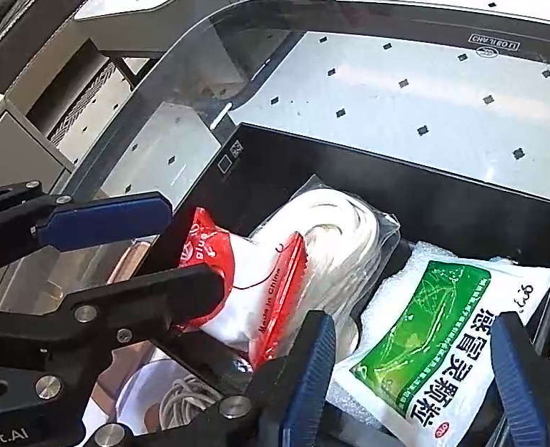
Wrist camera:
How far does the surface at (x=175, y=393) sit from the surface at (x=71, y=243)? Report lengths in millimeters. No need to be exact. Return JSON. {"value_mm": 108}
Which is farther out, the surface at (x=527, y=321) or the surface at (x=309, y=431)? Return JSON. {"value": "surface at (x=527, y=321)"}
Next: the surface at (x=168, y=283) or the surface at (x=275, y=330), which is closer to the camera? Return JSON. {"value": "surface at (x=168, y=283)"}
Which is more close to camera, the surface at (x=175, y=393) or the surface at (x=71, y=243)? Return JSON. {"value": "surface at (x=71, y=243)"}
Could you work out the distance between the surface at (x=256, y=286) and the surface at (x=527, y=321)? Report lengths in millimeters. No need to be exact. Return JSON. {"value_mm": 107}
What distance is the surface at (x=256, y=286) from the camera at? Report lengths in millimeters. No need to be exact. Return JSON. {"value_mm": 181}
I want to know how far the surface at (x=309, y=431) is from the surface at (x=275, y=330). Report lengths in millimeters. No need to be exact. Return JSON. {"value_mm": 93}
